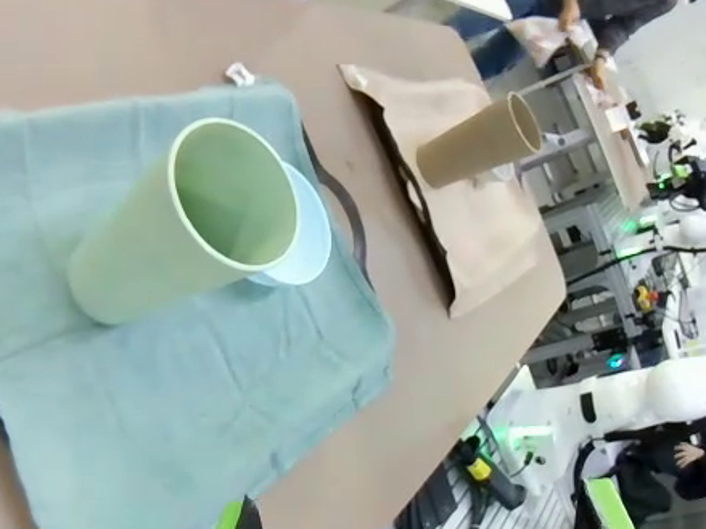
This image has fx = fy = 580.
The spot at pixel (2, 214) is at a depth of 34.1 cm.
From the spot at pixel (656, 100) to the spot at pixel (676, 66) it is 35.4 cm.
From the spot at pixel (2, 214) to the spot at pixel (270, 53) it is 37.3 cm.
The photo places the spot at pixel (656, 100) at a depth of 442.5 cm.
